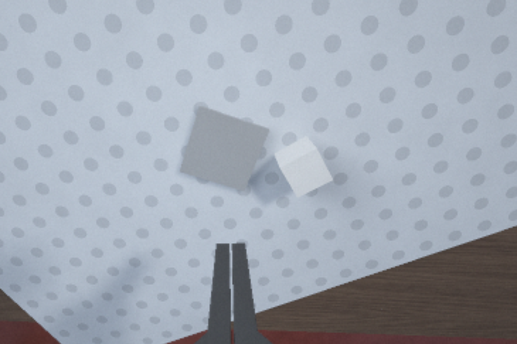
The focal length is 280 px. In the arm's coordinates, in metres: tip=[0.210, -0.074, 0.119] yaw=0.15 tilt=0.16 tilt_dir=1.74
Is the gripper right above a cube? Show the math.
Cube: at (303, 166)
Where the gripper would land: (229, 173)
Error right in the image ≈ 0.050 m
Error up in the image ≈ 0.016 m
Image right, in the arm's axes = (cos(yaw), sin(yaw)) = (cos(0.15), sin(0.15)) = (0.989, 0.149)
Image up, in the arm's axes = (-sin(yaw), cos(yaw)) = (-0.149, 0.989)
Move = error right × image right + error up × image up = 0.050 × (0.989, 0.149) + 0.016 × (-0.149, 0.989) = (0.047, 0.023) m
Goal = tip + move = (0.210, -0.074) + (0.047, 0.023) = (0.257, -0.051) m
Length of the move = √(0.047² + 0.023²) = 0.052 m
Lined up (within 0.02 m)? 0.052 ≥ 0.02, so no
